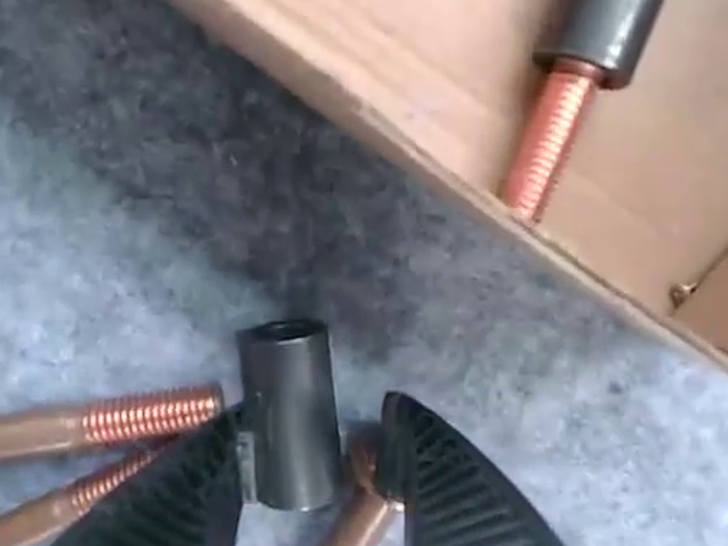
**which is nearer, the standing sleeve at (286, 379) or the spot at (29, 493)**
The standing sleeve at (286, 379), it seems.

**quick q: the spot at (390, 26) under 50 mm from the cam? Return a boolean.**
False

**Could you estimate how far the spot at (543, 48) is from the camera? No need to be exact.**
That's 12 cm.

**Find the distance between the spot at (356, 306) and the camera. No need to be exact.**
Depth: 13 cm.

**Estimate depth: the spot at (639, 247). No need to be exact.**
Close to 13 cm.

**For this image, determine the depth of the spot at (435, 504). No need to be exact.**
It's about 9 cm away.

